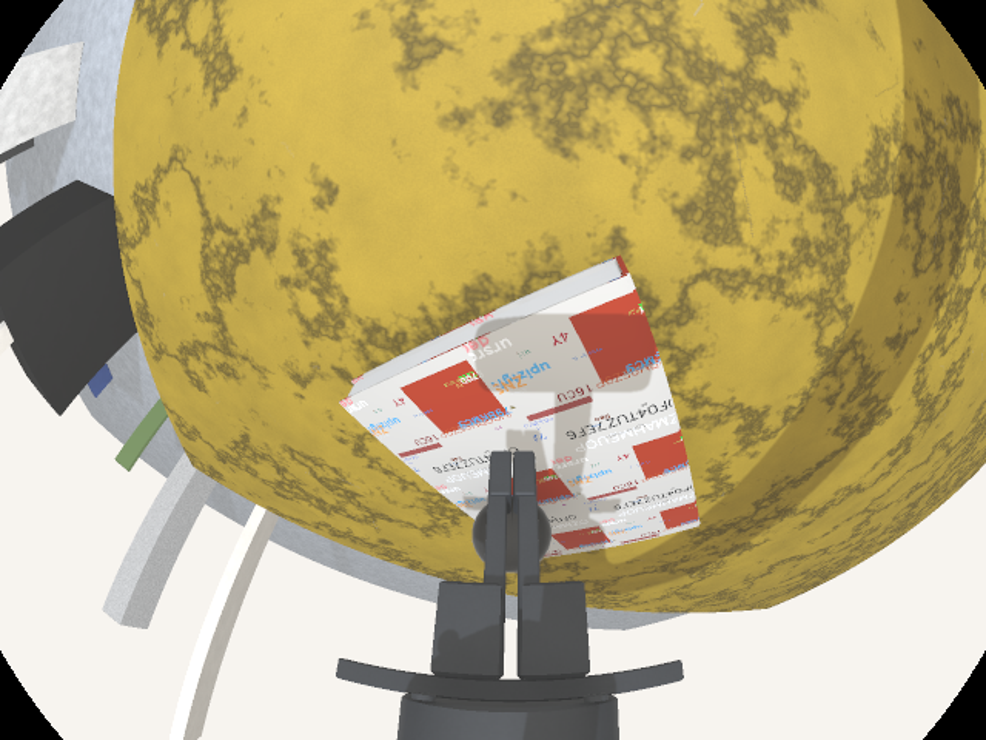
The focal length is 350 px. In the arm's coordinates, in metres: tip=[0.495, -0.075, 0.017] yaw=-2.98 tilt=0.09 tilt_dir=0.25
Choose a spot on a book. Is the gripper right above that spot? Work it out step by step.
Book: at (549, 404)
Spot straight below the gripper: (518, 402)
Gap right in the picture: about 0.012 m
Gap up in the picture: about 0.000 m
Picture right, in the arm's axes = (cos(yaw), sin(yaw)) = (cos(-2.98), sin(-2.98)) = (-0.987, -0.161)
Picture up, in the arm's axes = (-sin(yaw), cos(yaw)) = (0.161, -0.987)
Move = gap right * picture right + gap up * picture up = 0.012 * (-0.987, -0.161) + 0.000 * (0.161, -0.987) = (-0.012, -0.002) m
New position = tip + move = (0.495, -0.075) + (-0.012, -0.002) = (0.483, -0.077) m
Length of the move = sqrt((-0.012)^2 + (-0.002)^2) = 0.012 m
Lined up (within 0.02 m)? 0.012 < 0.02, so yes
